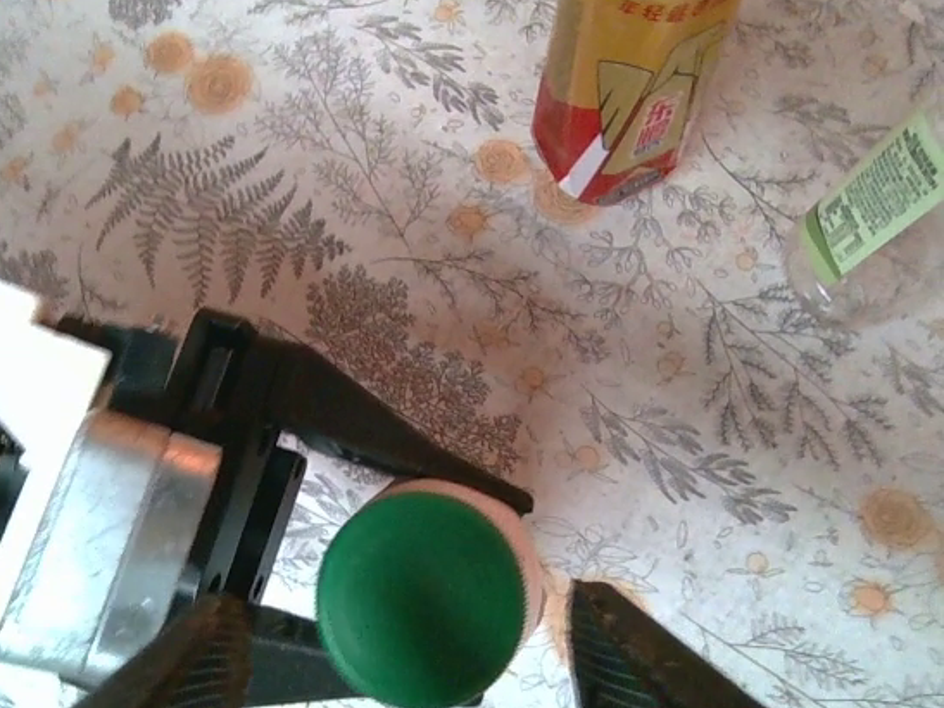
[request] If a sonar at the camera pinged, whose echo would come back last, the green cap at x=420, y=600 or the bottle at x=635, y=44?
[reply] the bottle
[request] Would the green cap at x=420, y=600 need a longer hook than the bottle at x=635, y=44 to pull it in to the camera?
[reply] no
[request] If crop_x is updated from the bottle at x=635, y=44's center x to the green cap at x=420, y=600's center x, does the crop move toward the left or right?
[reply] left
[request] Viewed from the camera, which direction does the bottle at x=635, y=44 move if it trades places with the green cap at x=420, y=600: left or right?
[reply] left
